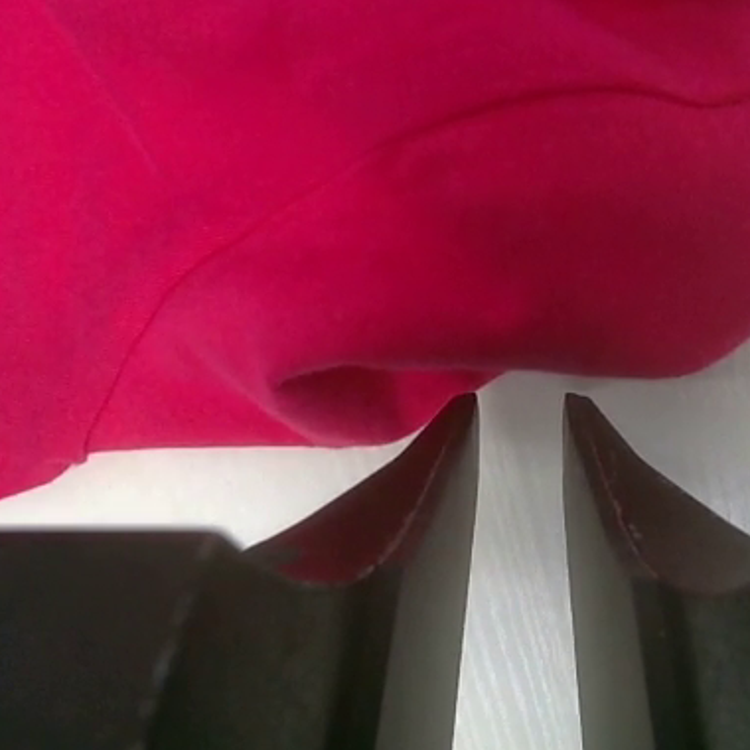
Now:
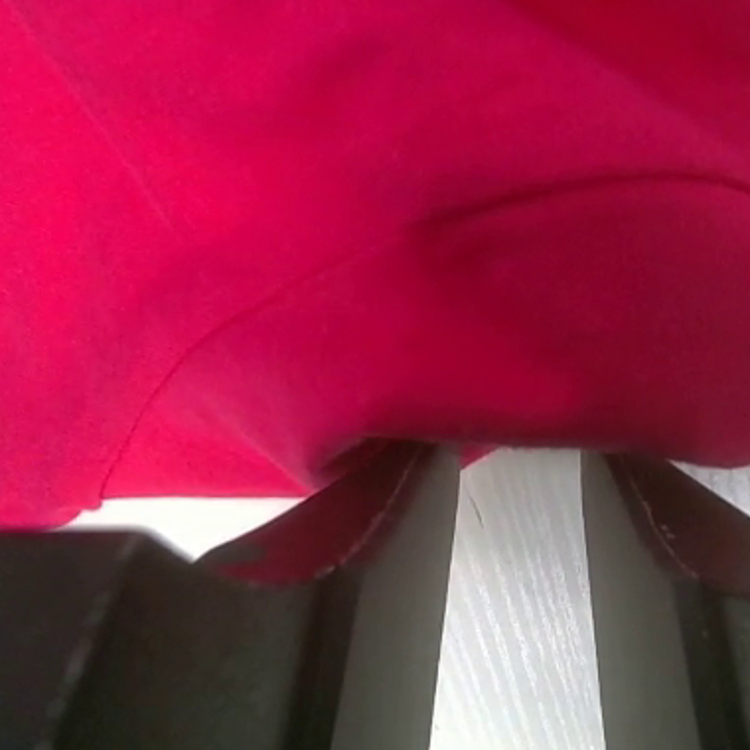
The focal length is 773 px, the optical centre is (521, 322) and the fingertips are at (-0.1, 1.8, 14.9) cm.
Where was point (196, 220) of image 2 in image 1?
[178, 161]
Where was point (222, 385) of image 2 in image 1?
[199, 322]
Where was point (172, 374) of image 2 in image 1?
[155, 315]
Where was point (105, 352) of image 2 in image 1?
[93, 299]
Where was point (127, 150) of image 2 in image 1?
[118, 99]
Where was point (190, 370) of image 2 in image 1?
[170, 309]
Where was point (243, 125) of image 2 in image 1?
[224, 66]
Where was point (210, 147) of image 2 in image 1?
[193, 89]
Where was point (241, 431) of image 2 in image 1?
[220, 369]
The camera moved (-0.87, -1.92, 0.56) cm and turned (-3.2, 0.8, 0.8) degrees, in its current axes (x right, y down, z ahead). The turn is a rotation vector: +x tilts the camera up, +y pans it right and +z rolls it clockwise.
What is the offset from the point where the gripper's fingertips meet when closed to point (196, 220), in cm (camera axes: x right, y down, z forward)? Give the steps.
Match in image 1: (178, 161)
Lens distortion: small
With the camera's turn undone = (178, 161) rotated by (3.2, -0.8, -0.8) degrees = (158, 119)
Parallax in y = 119 − 220 = -101 px
Pixels from centre = 119 − 322 = -203 px
Depth = (focal length × move down − pixels from centre × move ahead) ÷ parallax = (773 × (-1.92) − (-203) × 0.56) ÷ (-101) = (-1484.16 − (-113.68)) ÷ (-101) = -1370.48 ÷ (-101) = 13.6 cm
Right of the camera = (x − centre x) × depth ÷ focal length = (196 − 521) × 13.6 ÷ 773 = -5.7 cm
Down from the camera = (y − centre y) × depth ÷ focal length = (220 − 322) × 13.6 ÷ 773 = -1.8 cm
Offset = (right, down, depth) − fingertips = (-5.7, -1.8, 13.6) − (-0.1, 1.8, 14.9) = (-5.6, -3.6, -1.3) cm
Would closing now pinch that exact spot? no
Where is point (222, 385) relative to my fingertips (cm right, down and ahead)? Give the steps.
Match in image 1: (199, 322)
Lens distortion: small
With the camera's turn undone = (199, 322) rotated by (3.2, -0.8, -0.8) degrees = (186, 283)
Parallax in y = 283 − 385 = -102 px
Pixels from centre = 283 − 322 = -39 px
Depth = (focal length × move down − pixels from centre × move ahead) ÷ parallax = (773 × (-1.92) − (-39) × 0.56) ÷ (-102) = (-1484.16 − (-21.84)) ÷ (-102) = -1462.32 ÷ (-102) = 14.3 cm
Right of the camera = (x − centre x) × depth ÷ focal length = (222 − 521) × 14.3 ÷ 773 = -5.5 cm
Down from the camera = (y − centre y) × depth ÷ focal length = (385 − 322) × 14.3 ÷ 773 = 1.2 cm
Offset = (right, down, depth) − fingertips = (-5.5, 1.2, 14.3) − (-0.1, 1.8, 14.9) = (-5.4, -0.6, -0.6) cm
Would closing now pinch that exact spot? no
